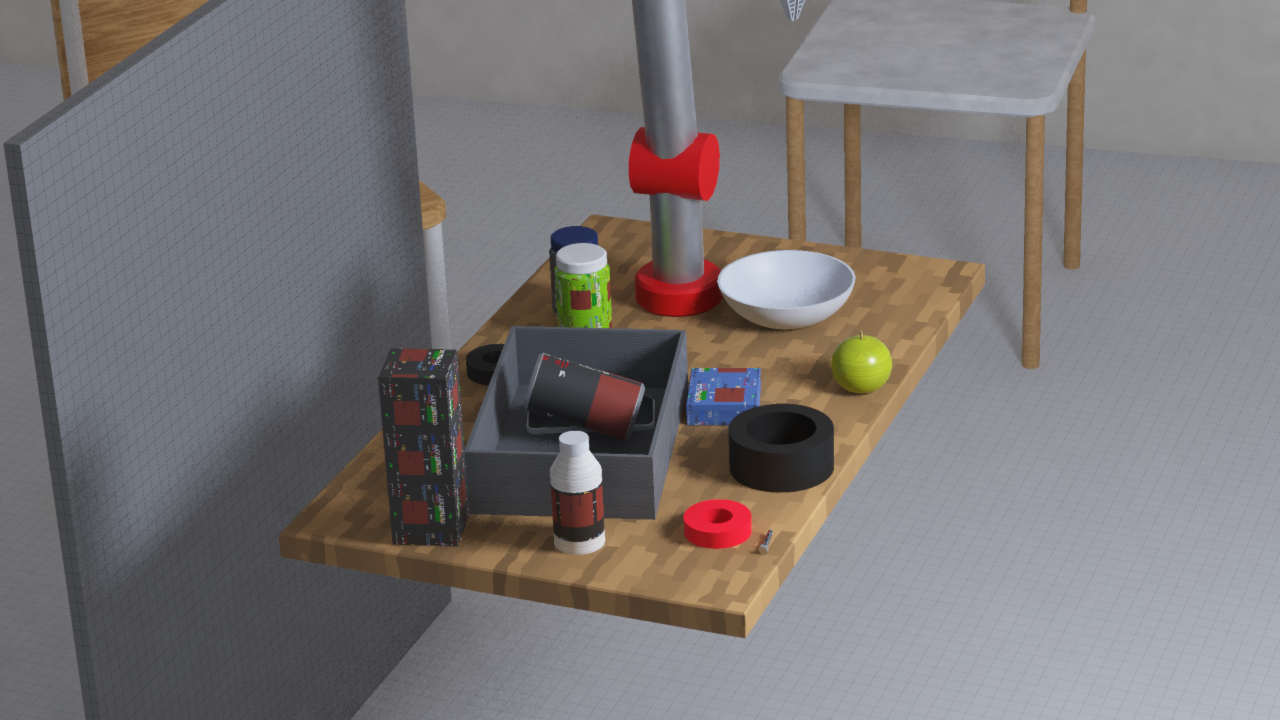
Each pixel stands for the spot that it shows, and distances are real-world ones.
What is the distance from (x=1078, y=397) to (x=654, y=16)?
154.0 cm

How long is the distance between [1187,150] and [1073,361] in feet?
2.834

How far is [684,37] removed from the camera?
354.0 centimetres

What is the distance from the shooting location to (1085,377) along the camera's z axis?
488.2 cm

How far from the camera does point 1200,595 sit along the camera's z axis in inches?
168.63

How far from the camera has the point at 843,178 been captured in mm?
5619

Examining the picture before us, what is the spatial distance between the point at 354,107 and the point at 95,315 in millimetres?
626

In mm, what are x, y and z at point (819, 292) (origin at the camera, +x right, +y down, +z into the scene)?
(215, -81, 3709)

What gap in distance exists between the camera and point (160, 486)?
11.558 feet

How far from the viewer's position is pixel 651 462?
322.7cm

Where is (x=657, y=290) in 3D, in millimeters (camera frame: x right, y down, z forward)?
(21, -83, 3681)

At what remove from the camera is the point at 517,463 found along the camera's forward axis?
3249 mm

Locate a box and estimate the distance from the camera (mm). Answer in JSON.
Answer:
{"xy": [721, 394], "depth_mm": 3448}

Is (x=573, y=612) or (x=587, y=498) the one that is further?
(x=573, y=612)

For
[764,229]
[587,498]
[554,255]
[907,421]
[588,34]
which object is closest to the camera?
[587,498]

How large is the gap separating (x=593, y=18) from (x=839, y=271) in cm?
226.8

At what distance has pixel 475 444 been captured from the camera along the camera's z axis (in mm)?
3288

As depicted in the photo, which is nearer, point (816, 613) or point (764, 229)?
point (816, 613)
